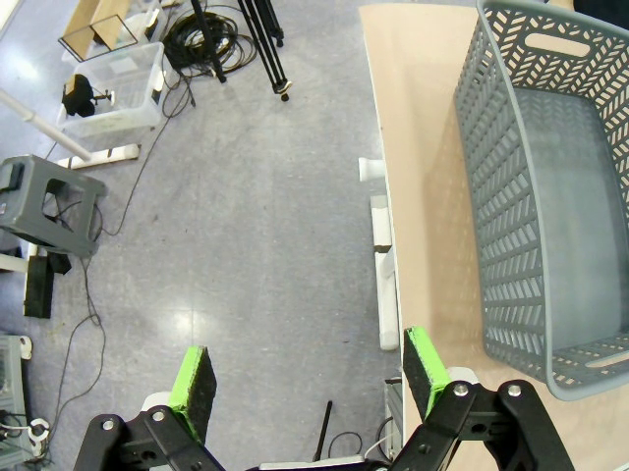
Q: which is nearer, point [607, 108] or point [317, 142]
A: Point [607, 108]
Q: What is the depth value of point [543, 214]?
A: 30.0 cm
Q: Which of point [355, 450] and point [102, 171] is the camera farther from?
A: Point [102, 171]
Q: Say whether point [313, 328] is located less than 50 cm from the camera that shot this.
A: No
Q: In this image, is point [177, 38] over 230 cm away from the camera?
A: No
